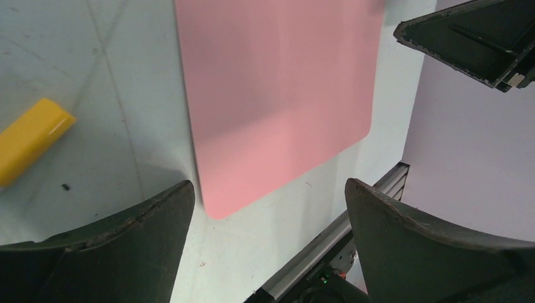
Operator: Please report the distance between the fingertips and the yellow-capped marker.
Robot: Approximately 10.0 cm.
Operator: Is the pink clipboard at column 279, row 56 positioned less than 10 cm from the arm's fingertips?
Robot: Yes.
